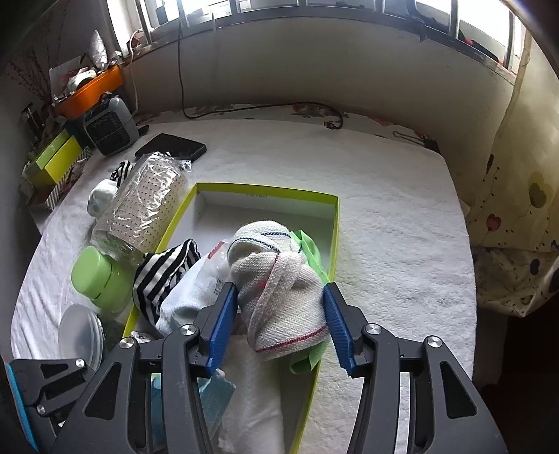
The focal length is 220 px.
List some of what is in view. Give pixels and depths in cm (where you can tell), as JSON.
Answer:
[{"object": "box", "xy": [334, 223]}, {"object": "rolled cloth", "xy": [280, 283], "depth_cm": 10.2}]

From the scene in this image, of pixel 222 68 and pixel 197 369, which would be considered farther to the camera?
pixel 222 68

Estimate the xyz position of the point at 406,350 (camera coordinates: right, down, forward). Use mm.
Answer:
(52, 47, 66)

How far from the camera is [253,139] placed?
314 millimetres

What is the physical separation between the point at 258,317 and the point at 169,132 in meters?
0.432

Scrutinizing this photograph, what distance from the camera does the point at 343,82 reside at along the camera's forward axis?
1.044 feet

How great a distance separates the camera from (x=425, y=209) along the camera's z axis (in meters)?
0.212

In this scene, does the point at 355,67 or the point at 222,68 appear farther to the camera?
the point at 222,68

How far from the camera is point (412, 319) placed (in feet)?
0.494

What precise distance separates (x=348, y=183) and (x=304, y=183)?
0.053 meters

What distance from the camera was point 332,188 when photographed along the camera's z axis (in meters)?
0.242

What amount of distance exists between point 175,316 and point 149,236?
102 millimetres

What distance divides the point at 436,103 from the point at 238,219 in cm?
41.0

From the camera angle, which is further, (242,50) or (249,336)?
(242,50)

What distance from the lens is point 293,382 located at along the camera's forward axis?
4.89 inches

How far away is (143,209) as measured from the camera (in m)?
0.180

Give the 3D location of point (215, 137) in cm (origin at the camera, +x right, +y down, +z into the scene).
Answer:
(-10.8, -16.6, 33.2)

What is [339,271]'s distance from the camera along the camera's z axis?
18.5cm
